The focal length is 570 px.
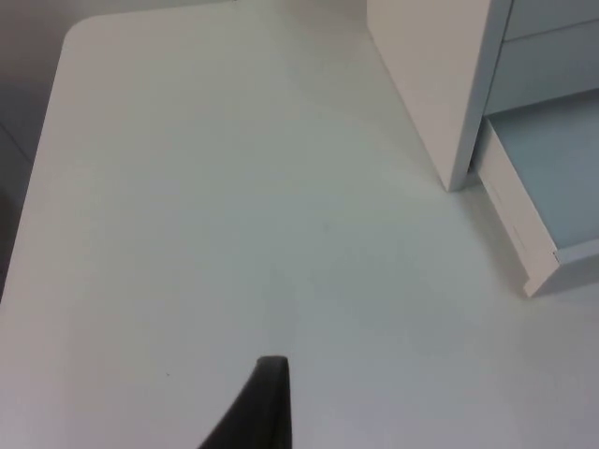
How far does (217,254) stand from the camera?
53.0 cm

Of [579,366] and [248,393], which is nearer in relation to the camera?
[248,393]

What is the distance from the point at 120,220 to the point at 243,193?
122mm

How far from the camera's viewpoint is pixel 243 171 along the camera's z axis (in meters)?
0.58

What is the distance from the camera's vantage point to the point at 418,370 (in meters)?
0.46

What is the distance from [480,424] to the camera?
43.1cm

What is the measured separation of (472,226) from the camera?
1.727 feet

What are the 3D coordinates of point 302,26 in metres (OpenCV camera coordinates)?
(0.000, -0.253, 0.701)

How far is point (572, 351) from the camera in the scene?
45.6 cm

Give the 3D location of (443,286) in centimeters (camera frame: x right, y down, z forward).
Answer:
(12.1, 4.5, 49.5)

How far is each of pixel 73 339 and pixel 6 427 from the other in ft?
0.27

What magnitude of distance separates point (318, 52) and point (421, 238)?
278 mm

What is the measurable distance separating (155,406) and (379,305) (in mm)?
199

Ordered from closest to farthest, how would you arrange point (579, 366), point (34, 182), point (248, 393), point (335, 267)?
point (248, 393)
point (579, 366)
point (335, 267)
point (34, 182)

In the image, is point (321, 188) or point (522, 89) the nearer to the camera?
point (522, 89)

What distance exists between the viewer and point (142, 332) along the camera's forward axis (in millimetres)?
493

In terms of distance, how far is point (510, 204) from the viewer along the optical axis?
1.582 feet

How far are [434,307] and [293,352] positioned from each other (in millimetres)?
125

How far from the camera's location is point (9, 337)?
500 mm

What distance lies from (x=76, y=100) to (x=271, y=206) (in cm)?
27.8

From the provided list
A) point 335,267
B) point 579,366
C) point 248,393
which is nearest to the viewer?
point 248,393

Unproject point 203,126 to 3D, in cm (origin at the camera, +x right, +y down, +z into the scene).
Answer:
(-10.8, -11.7, 62.2)

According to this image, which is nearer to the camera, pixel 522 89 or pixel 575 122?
pixel 522 89
